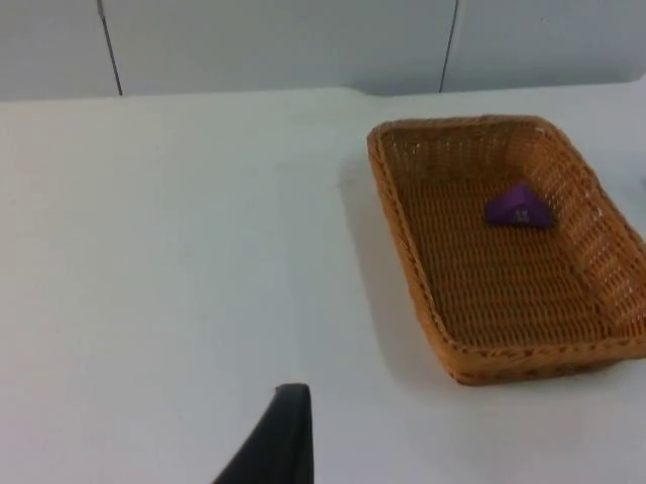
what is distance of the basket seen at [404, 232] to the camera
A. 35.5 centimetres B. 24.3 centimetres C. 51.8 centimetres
C

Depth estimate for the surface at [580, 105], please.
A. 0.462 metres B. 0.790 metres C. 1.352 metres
B

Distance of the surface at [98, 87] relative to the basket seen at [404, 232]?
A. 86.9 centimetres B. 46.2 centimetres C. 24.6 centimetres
B

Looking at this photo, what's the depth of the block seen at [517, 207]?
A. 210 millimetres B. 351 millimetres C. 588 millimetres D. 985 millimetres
C

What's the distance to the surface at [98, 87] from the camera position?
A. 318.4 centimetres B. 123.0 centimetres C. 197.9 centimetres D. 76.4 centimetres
D

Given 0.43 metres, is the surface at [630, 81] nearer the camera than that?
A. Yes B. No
B

